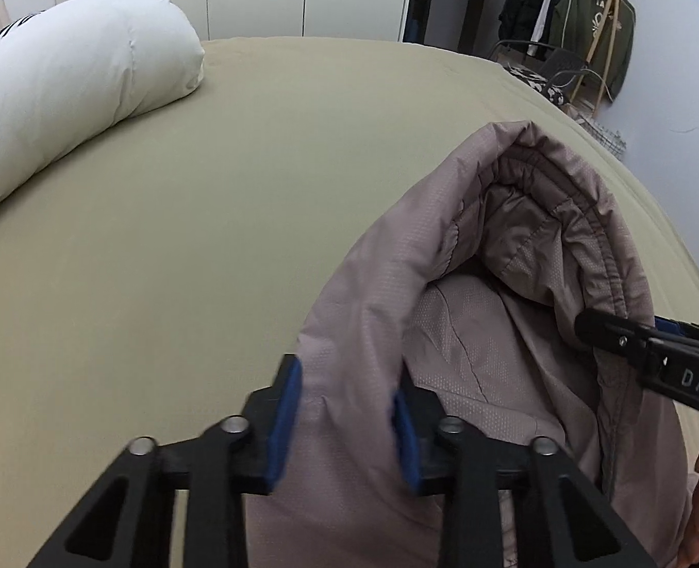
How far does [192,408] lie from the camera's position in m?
0.157

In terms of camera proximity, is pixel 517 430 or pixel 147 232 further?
pixel 147 232

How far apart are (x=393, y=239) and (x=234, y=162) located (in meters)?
0.249

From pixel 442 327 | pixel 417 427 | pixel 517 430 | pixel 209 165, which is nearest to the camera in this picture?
pixel 417 427

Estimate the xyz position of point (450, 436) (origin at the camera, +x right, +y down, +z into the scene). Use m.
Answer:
(0.024, 0.037, 0.068)

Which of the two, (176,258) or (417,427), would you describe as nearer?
(417,427)

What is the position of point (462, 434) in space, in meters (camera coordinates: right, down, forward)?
(0.028, 0.037, 0.069)

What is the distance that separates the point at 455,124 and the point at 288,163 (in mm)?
264

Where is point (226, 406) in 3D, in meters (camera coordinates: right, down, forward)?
(-0.069, 0.069, 0.161)

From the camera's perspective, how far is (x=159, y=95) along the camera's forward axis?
331mm

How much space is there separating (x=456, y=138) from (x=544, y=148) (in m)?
0.271

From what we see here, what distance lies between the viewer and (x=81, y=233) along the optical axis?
0.224 m

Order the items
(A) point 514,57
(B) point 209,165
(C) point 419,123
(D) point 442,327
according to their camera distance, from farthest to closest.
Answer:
(A) point 514,57, (C) point 419,123, (B) point 209,165, (D) point 442,327

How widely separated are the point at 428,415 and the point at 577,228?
0.145 m

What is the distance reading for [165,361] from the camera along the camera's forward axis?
0.562 feet

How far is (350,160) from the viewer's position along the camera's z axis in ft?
1.028

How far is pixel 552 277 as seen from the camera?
6.49 inches

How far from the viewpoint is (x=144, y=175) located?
27.8 centimetres

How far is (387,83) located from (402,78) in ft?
0.225

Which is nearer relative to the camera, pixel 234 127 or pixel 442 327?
pixel 442 327

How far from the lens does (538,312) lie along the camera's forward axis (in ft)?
0.639

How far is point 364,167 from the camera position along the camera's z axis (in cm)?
30.7

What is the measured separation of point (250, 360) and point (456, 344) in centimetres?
12.4
